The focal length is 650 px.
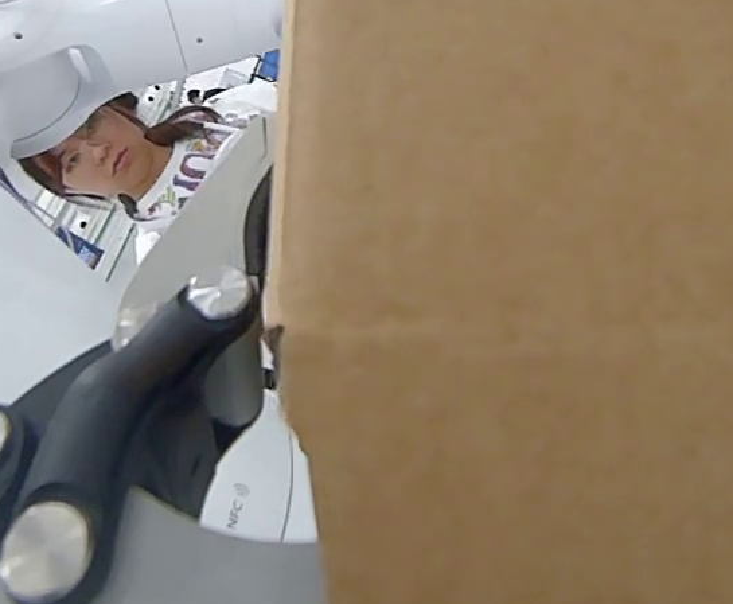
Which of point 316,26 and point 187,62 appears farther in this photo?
point 187,62

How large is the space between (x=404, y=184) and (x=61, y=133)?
51.5cm

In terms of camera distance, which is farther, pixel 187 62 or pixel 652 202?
pixel 187 62

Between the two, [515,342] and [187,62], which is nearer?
[515,342]

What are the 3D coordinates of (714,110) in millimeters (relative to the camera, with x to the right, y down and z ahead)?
(39, -20, 69)

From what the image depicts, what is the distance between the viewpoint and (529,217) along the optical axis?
0.064 m

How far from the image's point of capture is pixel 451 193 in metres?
0.063

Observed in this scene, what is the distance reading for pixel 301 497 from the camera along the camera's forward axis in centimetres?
50.0

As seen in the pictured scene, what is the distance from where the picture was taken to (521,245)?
63 mm

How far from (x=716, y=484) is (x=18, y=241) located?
40.7cm

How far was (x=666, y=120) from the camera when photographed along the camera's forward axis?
0.223 ft

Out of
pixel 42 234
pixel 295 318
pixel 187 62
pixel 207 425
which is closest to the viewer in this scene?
pixel 295 318

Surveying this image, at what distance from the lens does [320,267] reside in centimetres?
6.0

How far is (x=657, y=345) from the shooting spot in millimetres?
63

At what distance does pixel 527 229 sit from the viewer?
6.3cm

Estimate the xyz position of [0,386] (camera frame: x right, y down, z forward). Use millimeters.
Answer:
(-204, 48, 367)

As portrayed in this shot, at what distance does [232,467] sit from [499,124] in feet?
1.444

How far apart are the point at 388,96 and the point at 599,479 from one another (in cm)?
4.0

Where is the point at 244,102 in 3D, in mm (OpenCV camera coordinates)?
(-201, -318, 996)

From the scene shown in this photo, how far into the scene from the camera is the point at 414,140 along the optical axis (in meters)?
0.064

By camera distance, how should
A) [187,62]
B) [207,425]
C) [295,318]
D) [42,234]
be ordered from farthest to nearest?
[187,62] → [42,234] → [207,425] → [295,318]

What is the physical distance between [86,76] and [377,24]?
0.461 m

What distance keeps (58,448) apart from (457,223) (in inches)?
1.87
